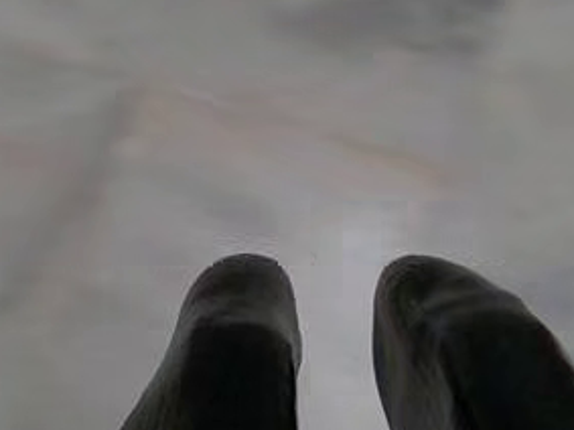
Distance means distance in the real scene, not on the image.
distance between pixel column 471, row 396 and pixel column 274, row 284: 2.6 centimetres.
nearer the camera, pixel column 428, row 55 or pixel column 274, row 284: Pixel column 274, row 284.
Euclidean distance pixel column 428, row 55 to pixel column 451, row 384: 74.0 centimetres.
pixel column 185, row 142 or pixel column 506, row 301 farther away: Pixel column 185, row 142.
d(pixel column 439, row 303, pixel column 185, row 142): 69.4 centimetres.
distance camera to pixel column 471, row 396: 6.7 centimetres.
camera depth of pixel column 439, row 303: 8.0 centimetres.
